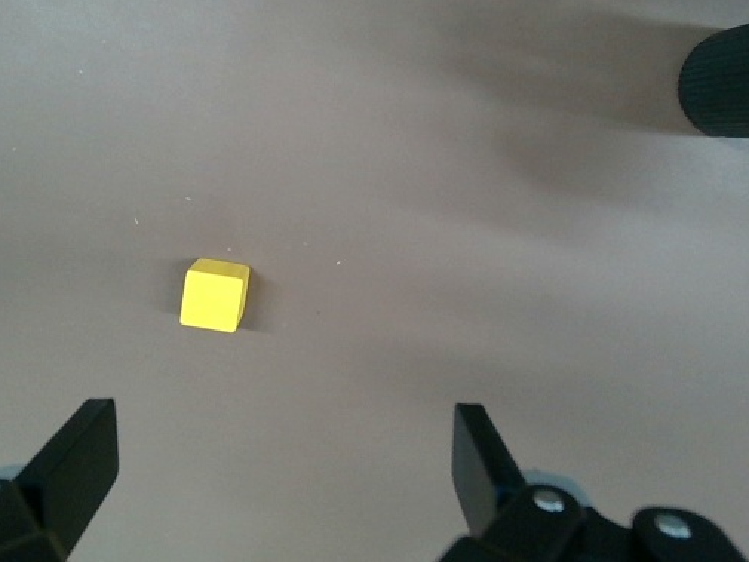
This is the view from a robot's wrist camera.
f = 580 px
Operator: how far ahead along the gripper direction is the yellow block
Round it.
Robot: Roughly 33 cm.
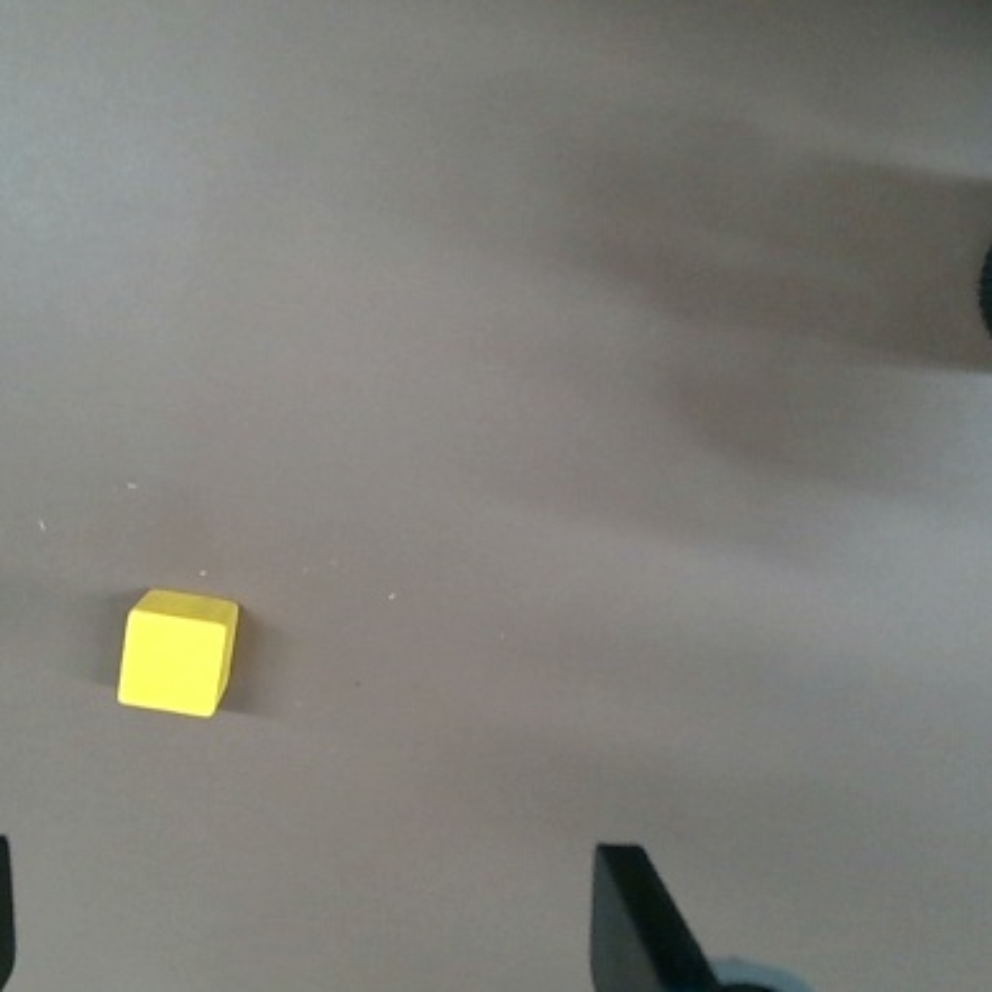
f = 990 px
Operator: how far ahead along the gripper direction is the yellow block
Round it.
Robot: Roughly 33 cm.
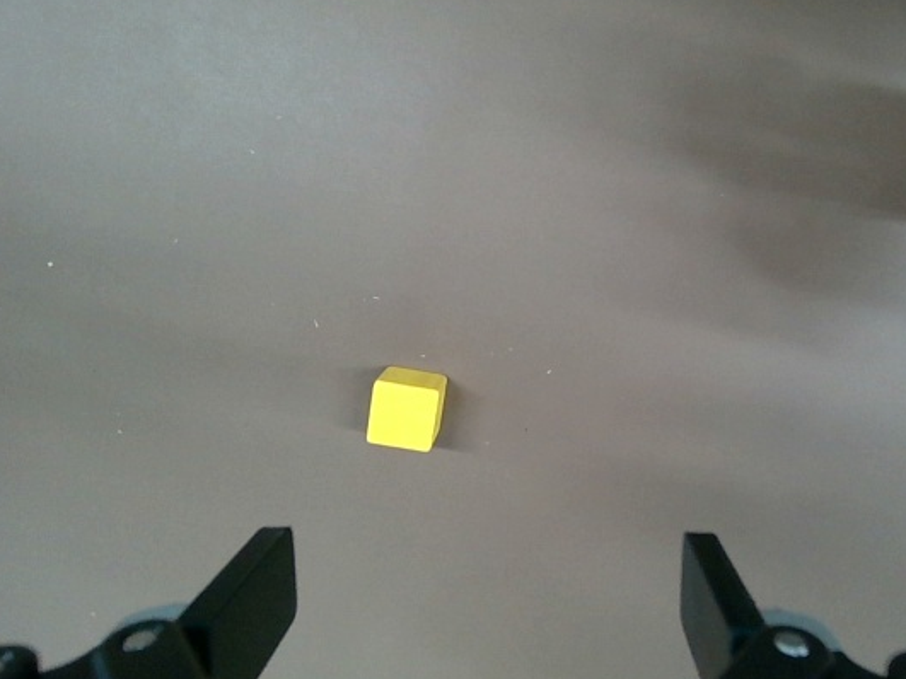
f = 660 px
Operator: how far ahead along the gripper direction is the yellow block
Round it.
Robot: Roughly 33 cm.
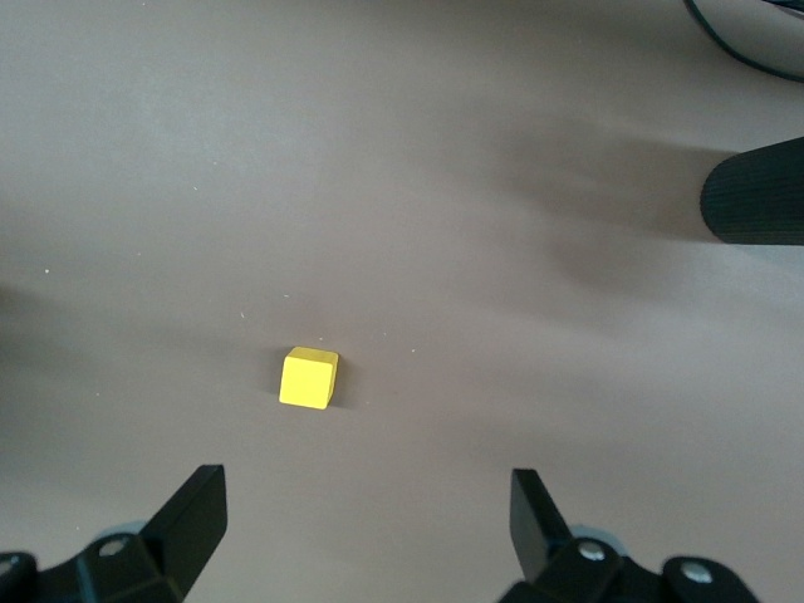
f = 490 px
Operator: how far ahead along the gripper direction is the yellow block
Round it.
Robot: Roughly 33 cm.
